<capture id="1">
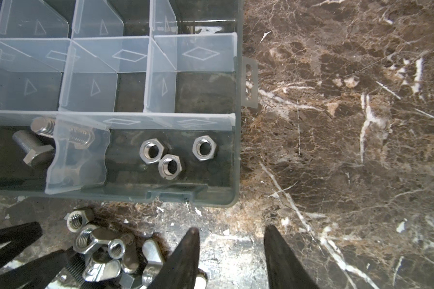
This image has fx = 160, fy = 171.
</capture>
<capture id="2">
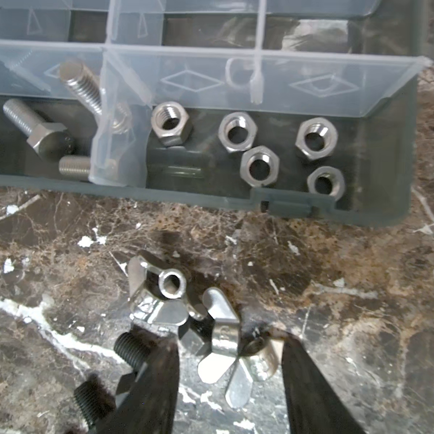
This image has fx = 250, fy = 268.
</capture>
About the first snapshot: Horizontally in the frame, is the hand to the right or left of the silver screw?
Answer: Right.
